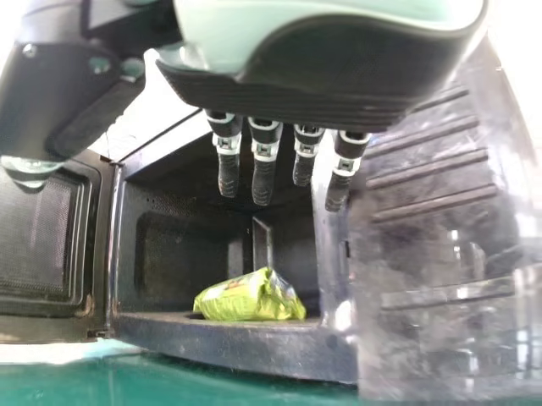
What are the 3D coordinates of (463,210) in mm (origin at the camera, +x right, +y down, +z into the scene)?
(77, 6, 132)

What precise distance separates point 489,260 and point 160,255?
0.405 metres

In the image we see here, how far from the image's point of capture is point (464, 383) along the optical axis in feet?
0.382

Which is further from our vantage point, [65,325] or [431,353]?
[65,325]

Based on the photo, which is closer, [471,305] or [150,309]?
[471,305]

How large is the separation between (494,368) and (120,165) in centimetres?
45.0

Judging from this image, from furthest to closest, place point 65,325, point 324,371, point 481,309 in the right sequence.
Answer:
1. point 65,325
2. point 324,371
3. point 481,309

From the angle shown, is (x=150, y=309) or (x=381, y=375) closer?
(x=381, y=375)

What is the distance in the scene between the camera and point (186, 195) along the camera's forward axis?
450 mm

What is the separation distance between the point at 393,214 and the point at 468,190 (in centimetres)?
3.8

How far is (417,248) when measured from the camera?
0.466ft

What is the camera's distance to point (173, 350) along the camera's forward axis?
0.255 metres

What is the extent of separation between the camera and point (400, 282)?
144 millimetres

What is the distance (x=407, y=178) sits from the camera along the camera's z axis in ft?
0.492

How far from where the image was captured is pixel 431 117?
0.146 m

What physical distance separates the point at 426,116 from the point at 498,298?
9.3 cm

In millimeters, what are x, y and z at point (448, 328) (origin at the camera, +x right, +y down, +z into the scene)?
(70, 60, 127)

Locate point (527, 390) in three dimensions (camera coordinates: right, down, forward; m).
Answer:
(0.102, 0.085, 0.099)

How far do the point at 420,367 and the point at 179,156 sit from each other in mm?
310

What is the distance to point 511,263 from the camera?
11.6cm

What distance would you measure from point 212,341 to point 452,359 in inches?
7.01

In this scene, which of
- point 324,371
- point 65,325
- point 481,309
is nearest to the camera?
point 481,309

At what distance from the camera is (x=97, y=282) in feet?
1.134
